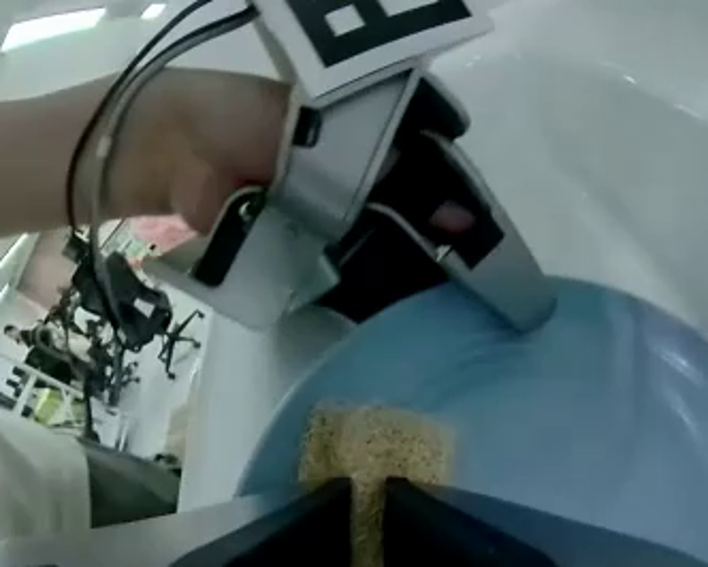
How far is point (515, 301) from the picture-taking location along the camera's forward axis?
13.2 cm

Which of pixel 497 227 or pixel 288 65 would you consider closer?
pixel 288 65

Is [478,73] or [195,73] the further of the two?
[478,73]

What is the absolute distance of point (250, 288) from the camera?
124 mm

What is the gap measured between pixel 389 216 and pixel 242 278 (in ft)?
0.200

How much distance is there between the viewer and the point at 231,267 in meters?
0.122

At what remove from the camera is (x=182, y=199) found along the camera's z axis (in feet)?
0.413

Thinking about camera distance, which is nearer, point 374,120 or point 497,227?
point 374,120

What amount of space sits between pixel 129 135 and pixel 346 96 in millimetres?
95

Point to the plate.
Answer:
[645, 416]

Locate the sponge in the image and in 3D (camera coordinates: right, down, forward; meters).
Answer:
(361,444), at (0.003, 0.061, 0.112)

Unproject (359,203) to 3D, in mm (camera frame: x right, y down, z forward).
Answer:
(2, -25, 100)

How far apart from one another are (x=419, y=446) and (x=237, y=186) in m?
0.122

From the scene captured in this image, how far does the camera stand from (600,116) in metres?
0.178

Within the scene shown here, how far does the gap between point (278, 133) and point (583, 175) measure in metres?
0.237

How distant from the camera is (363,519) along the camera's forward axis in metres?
0.097

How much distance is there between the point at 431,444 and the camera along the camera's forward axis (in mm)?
110

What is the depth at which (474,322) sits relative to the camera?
0.147 metres

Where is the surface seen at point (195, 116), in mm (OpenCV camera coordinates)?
(-60, -65, 112)
